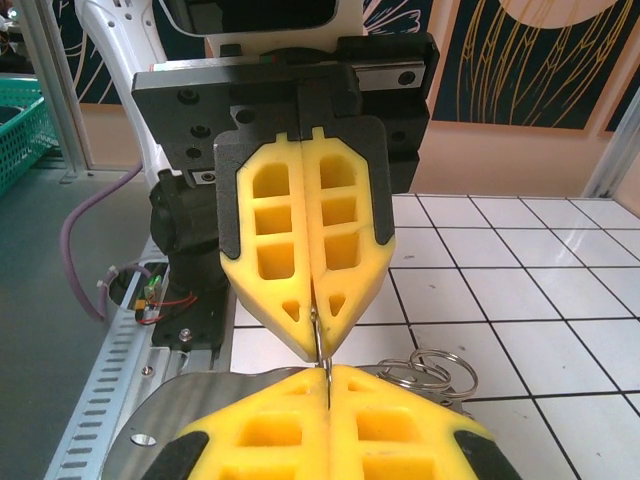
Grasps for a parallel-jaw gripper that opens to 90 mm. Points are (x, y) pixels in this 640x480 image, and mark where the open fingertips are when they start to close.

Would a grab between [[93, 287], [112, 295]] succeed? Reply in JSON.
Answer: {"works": true}

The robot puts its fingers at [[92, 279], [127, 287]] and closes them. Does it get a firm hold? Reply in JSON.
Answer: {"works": true}

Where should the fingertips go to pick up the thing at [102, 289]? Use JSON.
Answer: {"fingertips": [[101, 276], [124, 283]]}

